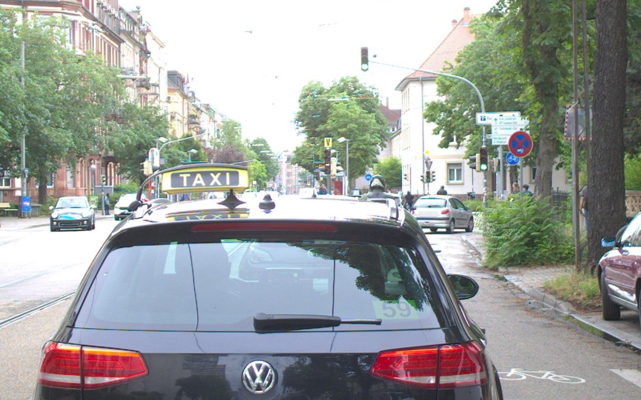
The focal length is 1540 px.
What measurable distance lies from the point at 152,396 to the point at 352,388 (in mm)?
656

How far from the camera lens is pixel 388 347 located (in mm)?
5063

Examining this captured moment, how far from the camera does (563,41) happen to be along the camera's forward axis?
29716mm

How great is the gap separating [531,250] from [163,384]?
2700 cm

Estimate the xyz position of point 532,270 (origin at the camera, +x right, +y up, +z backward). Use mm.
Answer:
(4212, -1387, -30558)

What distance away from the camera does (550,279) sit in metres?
26.9

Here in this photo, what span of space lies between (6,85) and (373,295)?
3003 inches

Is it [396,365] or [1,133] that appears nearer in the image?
[396,365]

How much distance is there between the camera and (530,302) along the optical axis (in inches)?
856

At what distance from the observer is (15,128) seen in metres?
75.0

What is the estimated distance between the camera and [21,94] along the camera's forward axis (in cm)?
8002

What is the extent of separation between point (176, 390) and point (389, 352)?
2.32 feet

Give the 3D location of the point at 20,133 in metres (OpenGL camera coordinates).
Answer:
(-14.67, 3.24, -75.55)

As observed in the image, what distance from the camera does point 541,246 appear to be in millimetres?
31702

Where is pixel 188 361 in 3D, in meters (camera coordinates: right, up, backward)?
(-0.43, -0.52, -5.03)

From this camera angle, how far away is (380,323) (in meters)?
5.18

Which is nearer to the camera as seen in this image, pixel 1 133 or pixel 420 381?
pixel 420 381

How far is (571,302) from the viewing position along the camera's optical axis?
21199 mm

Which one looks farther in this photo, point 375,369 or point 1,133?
point 1,133

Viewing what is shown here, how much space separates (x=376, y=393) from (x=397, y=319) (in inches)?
10.1

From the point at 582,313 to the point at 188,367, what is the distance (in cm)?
1603
